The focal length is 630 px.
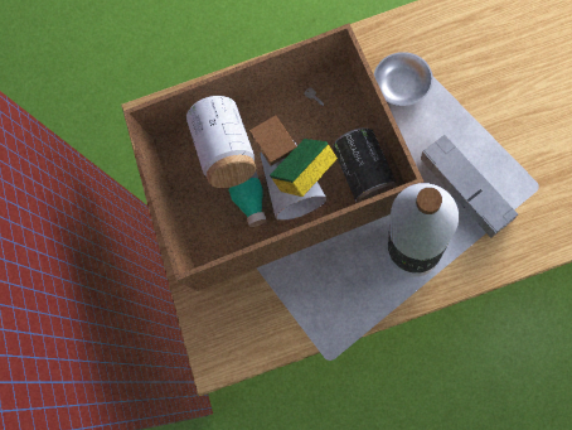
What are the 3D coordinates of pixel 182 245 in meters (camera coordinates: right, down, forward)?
(-0.171, 0.049, 1.056)

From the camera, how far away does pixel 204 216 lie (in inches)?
43.50

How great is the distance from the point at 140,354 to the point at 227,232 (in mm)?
369

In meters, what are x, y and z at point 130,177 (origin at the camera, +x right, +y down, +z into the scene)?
(-0.458, -0.113, 1.882)

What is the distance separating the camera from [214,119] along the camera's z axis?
39.04 inches

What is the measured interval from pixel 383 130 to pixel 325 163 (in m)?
0.154

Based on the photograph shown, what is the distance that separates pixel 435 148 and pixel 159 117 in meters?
0.472

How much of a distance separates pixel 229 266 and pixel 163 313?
1.969ft

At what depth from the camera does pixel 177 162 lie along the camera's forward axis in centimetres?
113.7

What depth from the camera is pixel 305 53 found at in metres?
1.060

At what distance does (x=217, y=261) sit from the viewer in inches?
37.81

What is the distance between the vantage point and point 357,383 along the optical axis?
5.424 ft

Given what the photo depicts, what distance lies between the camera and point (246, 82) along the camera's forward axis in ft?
3.550

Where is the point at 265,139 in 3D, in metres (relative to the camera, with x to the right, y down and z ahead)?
(-0.033, -0.122, 1.012)

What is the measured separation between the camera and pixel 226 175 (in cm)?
99.2

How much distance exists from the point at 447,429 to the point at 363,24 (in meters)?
1.022

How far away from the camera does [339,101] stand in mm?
1125
